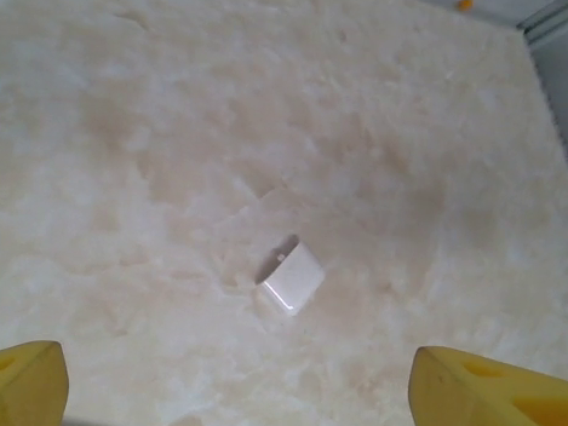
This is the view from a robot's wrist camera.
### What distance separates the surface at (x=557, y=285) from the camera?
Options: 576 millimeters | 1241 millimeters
576 millimeters

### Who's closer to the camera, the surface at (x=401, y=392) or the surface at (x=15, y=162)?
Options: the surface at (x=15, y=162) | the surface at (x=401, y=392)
the surface at (x=15, y=162)

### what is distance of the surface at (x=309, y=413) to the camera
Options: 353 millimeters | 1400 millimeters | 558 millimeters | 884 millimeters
353 millimeters

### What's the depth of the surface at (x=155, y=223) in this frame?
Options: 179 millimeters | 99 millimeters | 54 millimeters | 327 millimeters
327 millimeters

